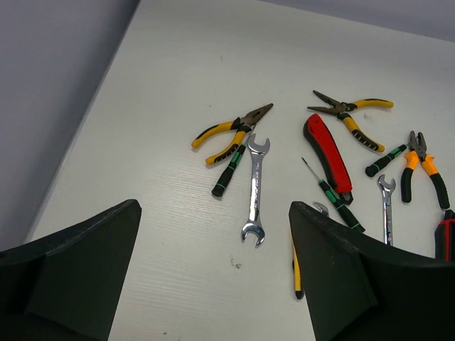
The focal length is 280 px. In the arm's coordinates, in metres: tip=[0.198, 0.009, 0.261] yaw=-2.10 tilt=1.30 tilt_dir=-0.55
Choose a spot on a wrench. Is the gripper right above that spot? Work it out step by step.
Wrench: at (254, 190)
Where the gripper would land: (204, 262)
Offset right in the image ≈ 0.073 m
Offset up in the image ≈ 0.107 m
Image right, in the arm's axes = (cos(yaw), sin(yaw)) = (cos(-2.10), sin(-2.10)) = (-0.505, -0.863)
Image up, in the arm's axes = (-sin(yaw), cos(yaw)) = (0.863, -0.505)
Move = offset right · image right + offset up · image up = 0.073 · (-0.505, -0.863) + 0.107 · (0.863, -0.505) = (0.055, -0.117) m
New position = tip + move = (0.198, 0.009) + (0.055, -0.117) = (0.253, -0.108) m
Distance to move = √(0.055² + (-0.117)²) = 0.129 m
Lined up (within 0.02 m)? 0.129 ≥ 0.02, so no
